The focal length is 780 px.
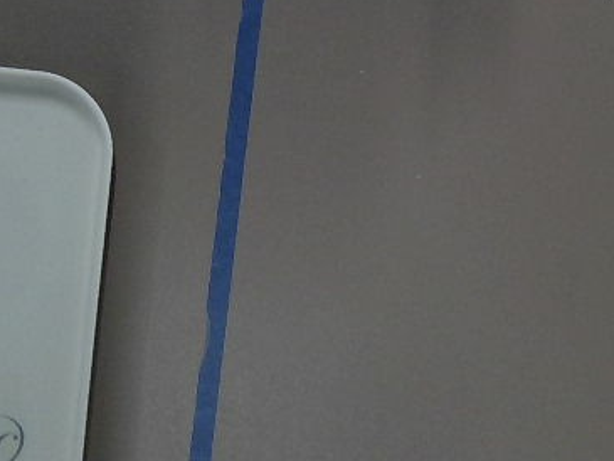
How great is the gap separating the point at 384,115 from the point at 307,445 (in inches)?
6.30

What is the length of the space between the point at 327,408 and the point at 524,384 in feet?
0.310

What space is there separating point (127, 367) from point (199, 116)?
122mm

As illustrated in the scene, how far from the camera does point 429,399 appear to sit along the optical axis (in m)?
0.380

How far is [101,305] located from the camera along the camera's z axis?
361mm

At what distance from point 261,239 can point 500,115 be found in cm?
12.6

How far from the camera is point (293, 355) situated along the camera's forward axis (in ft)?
1.222

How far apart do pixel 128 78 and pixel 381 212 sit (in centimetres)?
13.3

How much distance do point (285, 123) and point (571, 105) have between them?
0.134 m

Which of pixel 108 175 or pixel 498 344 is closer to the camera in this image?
pixel 108 175

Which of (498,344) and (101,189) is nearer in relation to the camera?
(101,189)

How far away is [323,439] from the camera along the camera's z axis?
379 millimetres

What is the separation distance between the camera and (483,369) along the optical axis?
1.248ft

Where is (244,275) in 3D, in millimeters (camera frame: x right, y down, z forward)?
(-29, 21, 365)

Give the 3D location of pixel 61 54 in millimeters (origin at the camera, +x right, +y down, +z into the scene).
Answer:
(-112, -80, 345)

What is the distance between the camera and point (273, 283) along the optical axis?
367mm

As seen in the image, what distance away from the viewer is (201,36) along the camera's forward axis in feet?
1.144

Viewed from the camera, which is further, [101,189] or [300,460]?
[300,460]

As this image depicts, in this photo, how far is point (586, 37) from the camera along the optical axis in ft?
1.190

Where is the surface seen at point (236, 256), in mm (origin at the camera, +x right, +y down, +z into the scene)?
(-33, 12, 364)

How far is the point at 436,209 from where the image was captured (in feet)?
1.209
